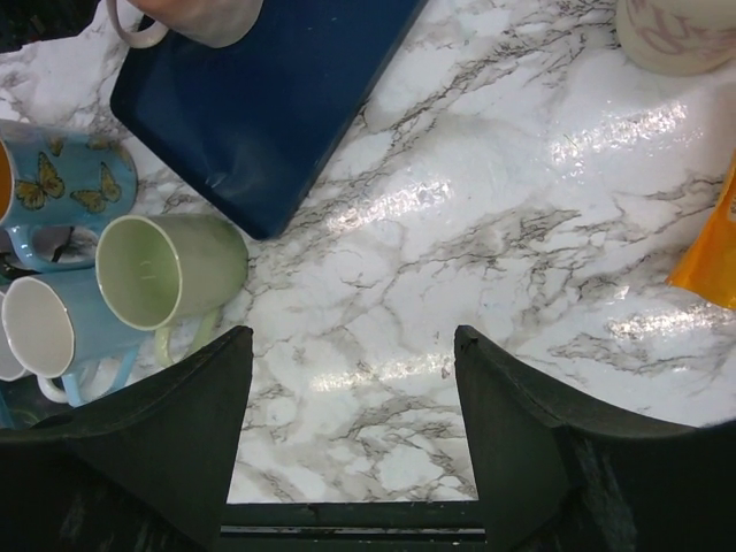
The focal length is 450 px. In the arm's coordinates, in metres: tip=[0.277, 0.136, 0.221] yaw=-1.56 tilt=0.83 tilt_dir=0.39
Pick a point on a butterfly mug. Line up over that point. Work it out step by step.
Butterfly mug: pixel (62, 177)
Spot straight below the gripper: (467, 274)
Offset right in the image ≈ -0.312 m
Offset up in the image ≈ 0.079 m
Image right, in the arm's axes = (cos(yaw), sin(yaw)) = (cos(-1.56), sin(-1.56)) = (0.011, -1.000)
Image up, in the arm's axes = (-sin(yaw), cos(yaw)) = (1.000, 0.011)
Move = offset right × image right + offset up × image up = -0.312 × (0.011, -1.000) + 0.079 × (1.000, 0.011) = (0.076, 0.313) m
Goal = tip + move = (0.277, 0.136) + (0.076, 0.313) = (0.353, 0.449) m
Length of the move = √(0.076² + 0.313²) = 0.322 m
Lined up already (within 0.02 m)? 0.322 ≥ 0.02, so no
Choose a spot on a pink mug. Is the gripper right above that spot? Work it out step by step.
Pink mug: pixel (215, 23)
Spot straight below the gripper: (467, 274)
Offset right in the image ≈ -0.188 m
Offset up in the image ≈ 0.194 m
Image right, in the arm's axes = (cos(yaw), sin(yaw)) = (cos(-1.56), sin(-1.56)) = (0.011, -1.000)
Image up, in the arm's axes = (-sin(yaw), cos(yaw)) = (1.000, 0.011)
Move = offset right × image right + offset up × image up = -0.188 × (0.011, -1.000) + 0.194 × (1.000, 0.011) = (0.192, 0.190) m
Goal = tip + move = (0.277, 0.136) + (0.192, 0.190) = (0.469, 0.326) m
Length of the move = √(0.192² + 0.190²) = 0.270 m
Lined up (within 0.02 m)? 0.270 ≥ 0.02, so no
